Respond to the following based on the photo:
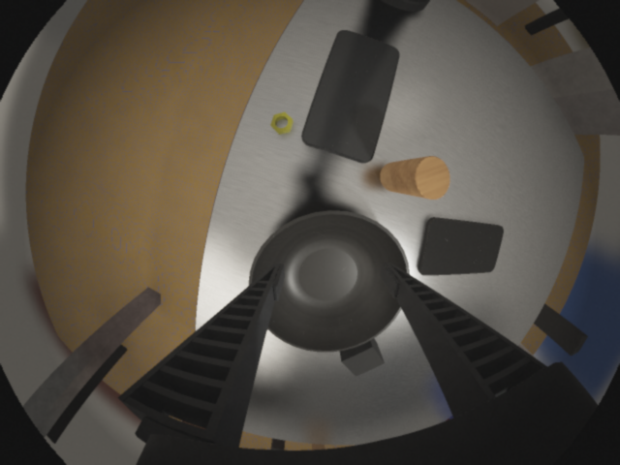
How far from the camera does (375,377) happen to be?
280 mm

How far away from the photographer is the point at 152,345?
1.368 meters

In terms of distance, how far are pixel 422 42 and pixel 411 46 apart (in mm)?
25

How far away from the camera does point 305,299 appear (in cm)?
23.2

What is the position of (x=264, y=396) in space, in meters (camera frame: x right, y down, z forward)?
(-0.082, 0.301, 0.294)

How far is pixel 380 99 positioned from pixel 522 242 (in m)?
0.329

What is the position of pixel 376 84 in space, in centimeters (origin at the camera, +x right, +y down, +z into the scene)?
(6.8, -15.1, 17.0)

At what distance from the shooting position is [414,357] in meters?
0.270

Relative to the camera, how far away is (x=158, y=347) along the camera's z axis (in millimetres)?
1369

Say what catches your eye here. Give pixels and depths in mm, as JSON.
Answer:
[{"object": "nut", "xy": [282, 117], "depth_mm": 183}, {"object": "phone", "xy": [352, 97], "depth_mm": 174}, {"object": "bowl", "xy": [331, 280], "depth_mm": 227}, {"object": "cube", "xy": [362, 357], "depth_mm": 213}, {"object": "cylinder", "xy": [417, 177], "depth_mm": 127}]

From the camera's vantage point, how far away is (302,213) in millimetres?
212

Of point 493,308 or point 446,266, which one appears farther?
point 493,308

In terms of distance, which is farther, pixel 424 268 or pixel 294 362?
pixel 294 362

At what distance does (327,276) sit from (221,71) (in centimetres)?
126.6

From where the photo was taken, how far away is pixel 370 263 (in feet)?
0.712

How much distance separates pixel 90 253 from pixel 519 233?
8.292ft

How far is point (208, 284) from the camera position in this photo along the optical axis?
0.766 ft

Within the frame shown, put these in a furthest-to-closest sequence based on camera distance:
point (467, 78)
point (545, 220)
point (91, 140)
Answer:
point (91, 140) > point (545, 220) > point (467, 78)
